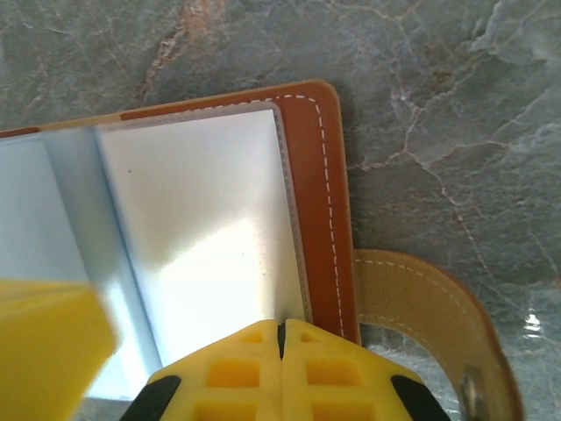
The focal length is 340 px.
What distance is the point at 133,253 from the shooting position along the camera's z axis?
0.112 m

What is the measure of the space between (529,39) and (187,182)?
0.083m

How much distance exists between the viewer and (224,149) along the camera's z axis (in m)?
0.088

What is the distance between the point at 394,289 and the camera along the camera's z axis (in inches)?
3.27

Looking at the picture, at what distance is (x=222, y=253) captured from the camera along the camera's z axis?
98 mm

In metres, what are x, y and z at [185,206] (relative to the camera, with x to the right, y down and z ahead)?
(-0.028, 0.000, 0.098)

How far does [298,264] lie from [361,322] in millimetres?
23

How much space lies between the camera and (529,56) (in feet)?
0.205

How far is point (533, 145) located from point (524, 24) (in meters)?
0.022

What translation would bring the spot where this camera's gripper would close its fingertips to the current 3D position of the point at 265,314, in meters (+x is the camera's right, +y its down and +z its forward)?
(-0.006, -0.005, 0.003)

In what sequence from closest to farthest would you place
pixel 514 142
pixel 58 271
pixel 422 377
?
pixel 514 142
pixel 422 377
pixel 58 271

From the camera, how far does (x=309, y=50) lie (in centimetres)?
7.6

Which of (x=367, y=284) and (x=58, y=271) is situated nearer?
(x=367, y=284)

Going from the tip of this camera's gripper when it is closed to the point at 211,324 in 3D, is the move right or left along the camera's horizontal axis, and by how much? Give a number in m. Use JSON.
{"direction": "left", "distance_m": 0.023}

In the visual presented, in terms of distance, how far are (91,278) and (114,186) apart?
1.38 inches

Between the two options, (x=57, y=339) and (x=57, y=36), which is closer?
(x=57, y=339)

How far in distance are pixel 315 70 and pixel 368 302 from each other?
0.058m

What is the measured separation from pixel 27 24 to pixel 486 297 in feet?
0.492

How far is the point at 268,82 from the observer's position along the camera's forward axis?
8.2cm

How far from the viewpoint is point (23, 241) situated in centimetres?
11.1

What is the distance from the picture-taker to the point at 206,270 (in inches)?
4.01

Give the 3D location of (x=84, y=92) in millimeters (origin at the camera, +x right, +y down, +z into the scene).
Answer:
(-62, -36, 105)

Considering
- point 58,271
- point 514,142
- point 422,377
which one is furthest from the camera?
point 58,271

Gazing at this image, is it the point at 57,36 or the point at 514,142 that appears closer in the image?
the point at 514,142

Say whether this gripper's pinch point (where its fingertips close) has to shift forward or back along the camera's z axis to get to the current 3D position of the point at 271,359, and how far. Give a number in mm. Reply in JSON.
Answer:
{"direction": "back", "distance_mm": 23}

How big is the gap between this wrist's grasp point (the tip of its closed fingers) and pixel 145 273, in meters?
0.052

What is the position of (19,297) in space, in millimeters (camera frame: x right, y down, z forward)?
(-58, 20, 75)
